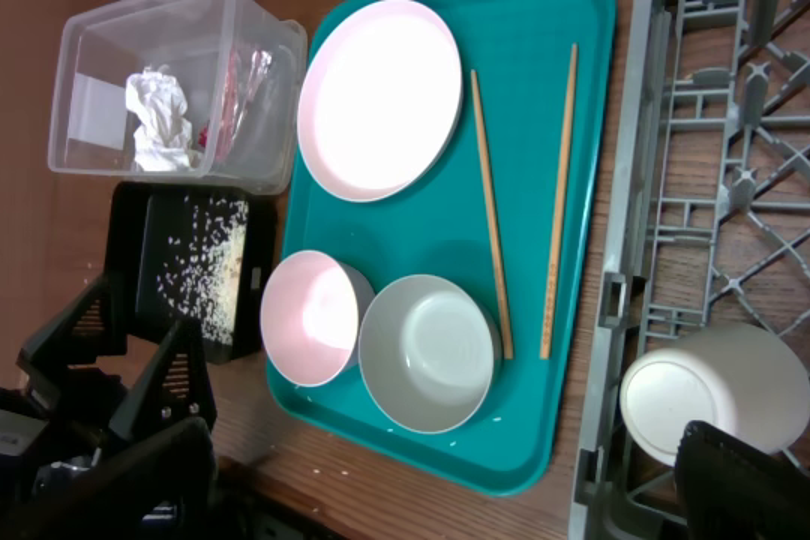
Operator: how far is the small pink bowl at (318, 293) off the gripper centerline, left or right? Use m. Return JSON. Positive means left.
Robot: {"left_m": 0.124}
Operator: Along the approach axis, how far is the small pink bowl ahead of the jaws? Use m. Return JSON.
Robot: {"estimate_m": 0.352}
